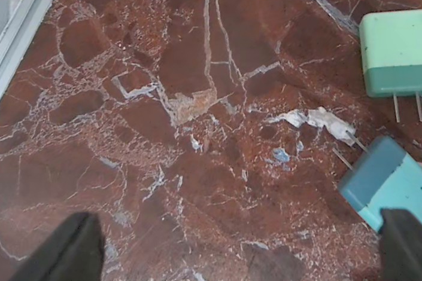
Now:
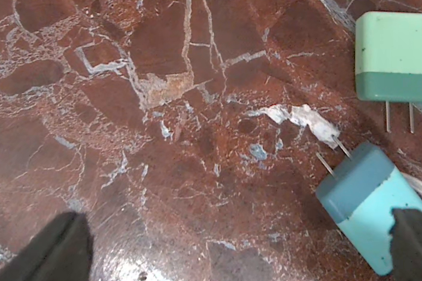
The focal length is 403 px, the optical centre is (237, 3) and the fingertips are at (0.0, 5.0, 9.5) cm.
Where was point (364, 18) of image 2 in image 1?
[364, 20]
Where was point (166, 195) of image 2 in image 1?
[201, 203]
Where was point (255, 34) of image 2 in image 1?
[268, 48]
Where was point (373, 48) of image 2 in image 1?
[374, 46]
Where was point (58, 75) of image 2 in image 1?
[99, 103]
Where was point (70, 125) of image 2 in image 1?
[112, 146]
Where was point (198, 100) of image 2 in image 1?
[222, 113]
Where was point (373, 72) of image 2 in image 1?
[376, 68]
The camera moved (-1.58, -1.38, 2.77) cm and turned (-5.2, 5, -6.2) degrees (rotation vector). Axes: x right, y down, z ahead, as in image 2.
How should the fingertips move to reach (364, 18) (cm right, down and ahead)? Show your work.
In image 1: (364, 20)
Lens distortion: small
Corrected for the turn = (364, 20) rotated by (5.2, -5, 6.2) degrees = (326, -5)
Parallax in x = 326 - 364 = -38 px
Pixels from centre = 326 - 237 = 89 px
Depth = (focal length × move right - pixels from centre × move ahead) / parallax = (403 × (-1.58) - 89 × 2.77) / (-38) = (-636.74 - 246.53) / (-38) = -883.27 / (-38) = 23.2 cm
Right of the camera = (x - centre x) × depth / focal length = (364 - 237) × 23.2 / 403 = 7.3 cm
Down from the camera = (y - centre y) × depth / focal length = (18 - 3) × 23.2 / 403 = 0.9 cm
Offset = (right, down, depth) - fingertips = (7.3, 0.9, 23.2) - (0.0, 5.0, 9.5) = (7.3, -4.1, 13.7) cm
Is that point where the fingertips would close? no
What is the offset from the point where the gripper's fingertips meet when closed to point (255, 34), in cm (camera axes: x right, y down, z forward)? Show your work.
In image 1: (268, 48)
Lens distortion: small
Corrected for the turn = (268, 48) rotated by (5.2, -5, 6.2) degrees = (230, 12)
Parallax in x = 230 - 255 = -25 px
Pixels from centre = 230 - 237 = -7 px
Depth = (focal length × move right - pixels from centre × move ahead) / parallax = (403 × (-1.58) - (-7) × 2.77) / (-25) = (-636.74 - (-19.39)) / (-25) = -617.35 / (-25) = 24.7 cm
Right of the camera = (x - centre x) × depth / focal length = (255 - 237) × 24.7 / 403 = 1.1 cm
Down from the camera = (y - centre y) × depth / focal length = (34 - 3) × 24.7 / 403 = 1.9 cm
Offset = (right, down, depth) - fingertips = (1.1, 1.9, 24.7) - (0.0, 5.0, 9.5) = (1.1, -3.1, 15.2) cm
Is that point where the fingertips would close? no
